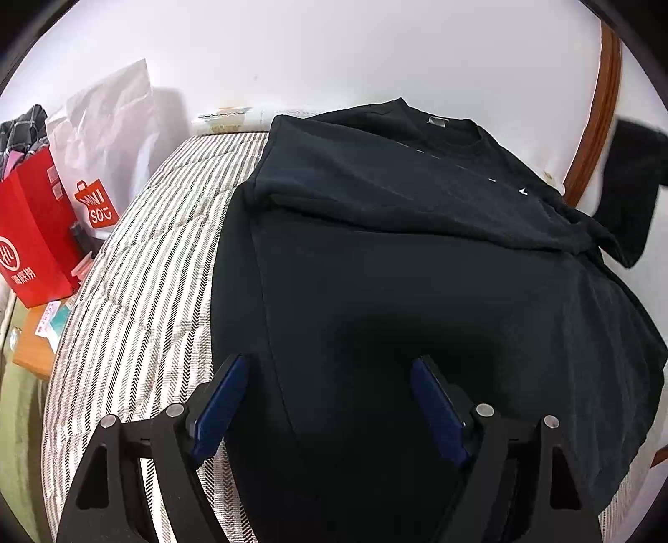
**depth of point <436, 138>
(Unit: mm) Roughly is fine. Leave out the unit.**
357

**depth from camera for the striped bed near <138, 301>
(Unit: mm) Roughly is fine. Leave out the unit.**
131

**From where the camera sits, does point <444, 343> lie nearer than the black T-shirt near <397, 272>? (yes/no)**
yes

